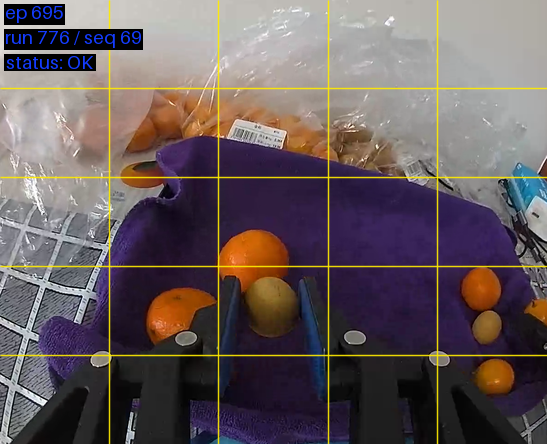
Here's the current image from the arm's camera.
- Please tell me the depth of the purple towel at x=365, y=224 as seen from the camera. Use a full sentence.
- In camera coordinates, the purple towel at x=365, y=224 has a depth of 241 millimetres.
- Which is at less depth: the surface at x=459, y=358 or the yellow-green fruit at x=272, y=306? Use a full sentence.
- Between the surface at x=459, y=358 and the yellow-green fruit at x=272, y=306, the one that comes first in depth is the yellow-green fruit at x=272, y=306.
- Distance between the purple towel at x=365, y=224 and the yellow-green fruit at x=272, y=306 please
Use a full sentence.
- The vector from the purple towel at x=365, y=224 to the yellow-green fruit at x=272, y=306 has a length of 163 millimetres.
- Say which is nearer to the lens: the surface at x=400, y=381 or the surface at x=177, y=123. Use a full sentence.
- Between the surface at x=177, y=123 and the surface at x=400, y=381, the nearer to the camera turns out to be the surface at x=400, y=381.
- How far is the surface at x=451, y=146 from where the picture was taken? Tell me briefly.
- The depth at the surface at x=451, y=146 is 313 millimetres.
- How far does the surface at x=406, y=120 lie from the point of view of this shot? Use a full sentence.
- Along the camera's viewing axis, the surface at x=406, y=120 is 296 millimetres out.
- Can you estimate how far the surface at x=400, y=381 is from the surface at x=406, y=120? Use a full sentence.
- The estimated distance from the surface at x=400, y=381 to the surface at x=406, y=120 is 311 millimetres.
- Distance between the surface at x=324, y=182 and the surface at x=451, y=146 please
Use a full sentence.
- The real-world distance between the surface at x=324, y=182 and the surface at x=451, y=146 is approximately 215 millimetres.
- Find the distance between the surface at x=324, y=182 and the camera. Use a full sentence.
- The surface at x=324, y=182 lies at roughly 243 millimetres from the camera.
